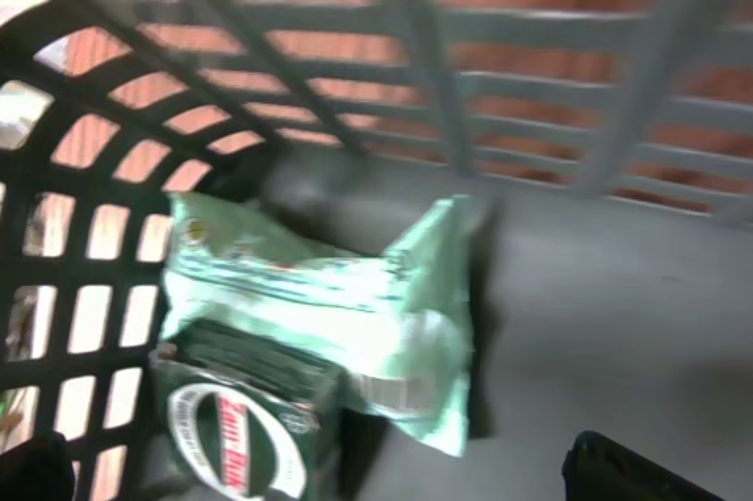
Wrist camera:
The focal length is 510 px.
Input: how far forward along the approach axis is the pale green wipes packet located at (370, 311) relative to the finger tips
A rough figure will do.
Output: roughly 6cm
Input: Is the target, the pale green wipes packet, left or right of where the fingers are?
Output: right
